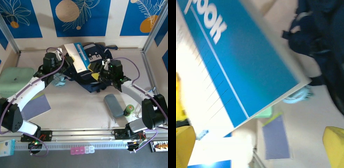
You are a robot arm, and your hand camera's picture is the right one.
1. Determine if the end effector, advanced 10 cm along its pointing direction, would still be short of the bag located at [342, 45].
Yes
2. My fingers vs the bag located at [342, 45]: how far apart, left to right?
Right: 12.3 cm
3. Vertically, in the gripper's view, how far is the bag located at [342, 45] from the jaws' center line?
Up: 3.2 cm
